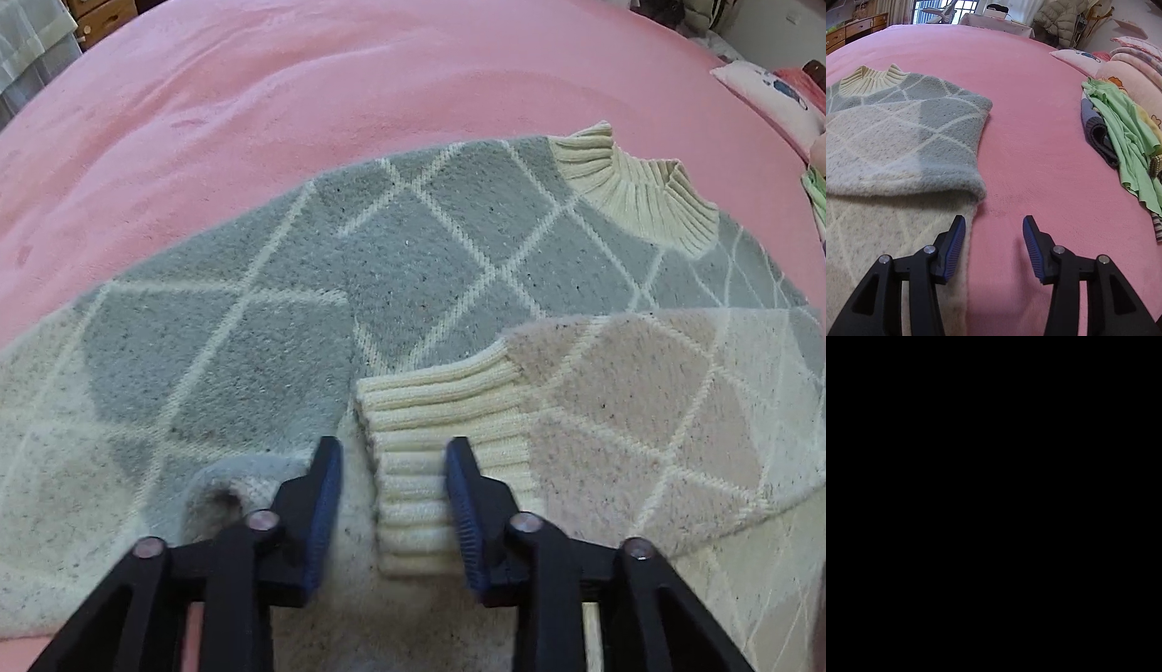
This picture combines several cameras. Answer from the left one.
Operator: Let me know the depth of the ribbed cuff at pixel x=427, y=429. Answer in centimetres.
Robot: Roughly 13.1 centimetres.
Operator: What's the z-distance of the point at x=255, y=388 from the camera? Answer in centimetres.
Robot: It's 13.8 centimetres away.
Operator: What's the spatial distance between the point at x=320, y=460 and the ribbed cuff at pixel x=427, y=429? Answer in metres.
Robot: They're about 0.042 metres apart.
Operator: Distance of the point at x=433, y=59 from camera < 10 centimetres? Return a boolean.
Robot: False
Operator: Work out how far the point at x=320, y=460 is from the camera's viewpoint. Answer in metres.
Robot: About 0.103 metres.
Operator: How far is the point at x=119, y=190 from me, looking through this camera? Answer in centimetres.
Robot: Looks like 18.2 centimetres.
